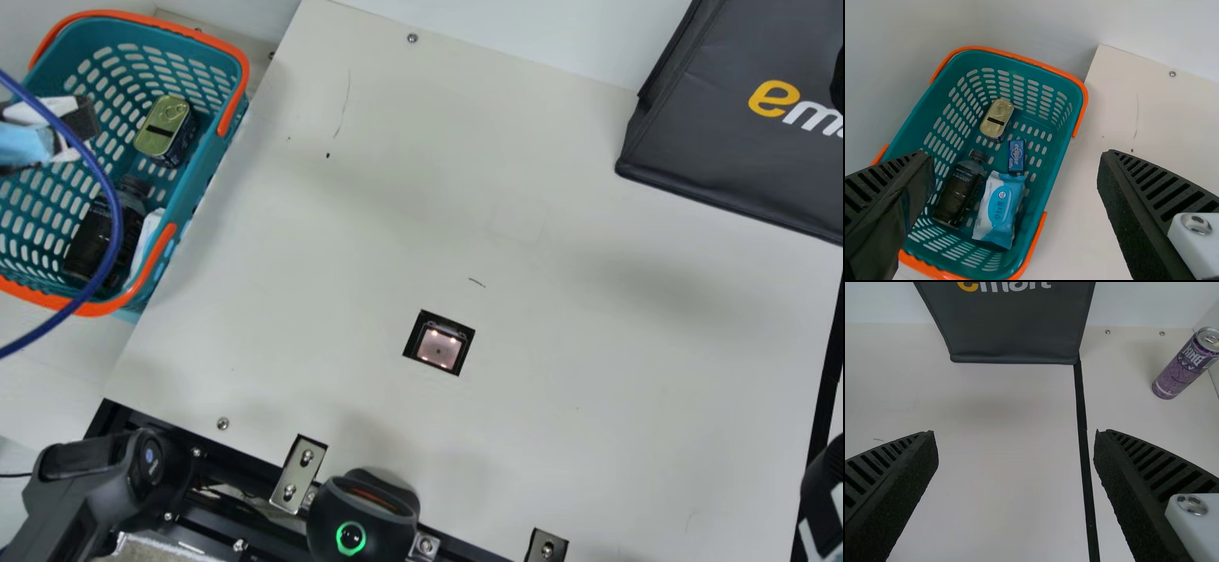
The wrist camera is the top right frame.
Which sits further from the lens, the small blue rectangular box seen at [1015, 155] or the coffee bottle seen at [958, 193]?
small blue rectangular box
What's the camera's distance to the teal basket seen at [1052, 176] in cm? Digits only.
33.7
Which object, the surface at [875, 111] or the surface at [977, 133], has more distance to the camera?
surface at [977, 133]
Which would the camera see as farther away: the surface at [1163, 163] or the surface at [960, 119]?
surface at [960, 119]
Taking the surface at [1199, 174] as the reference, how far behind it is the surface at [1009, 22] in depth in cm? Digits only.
15.0
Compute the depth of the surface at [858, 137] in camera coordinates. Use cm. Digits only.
43.6
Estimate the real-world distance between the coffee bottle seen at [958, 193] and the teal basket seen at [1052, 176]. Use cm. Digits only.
22.1
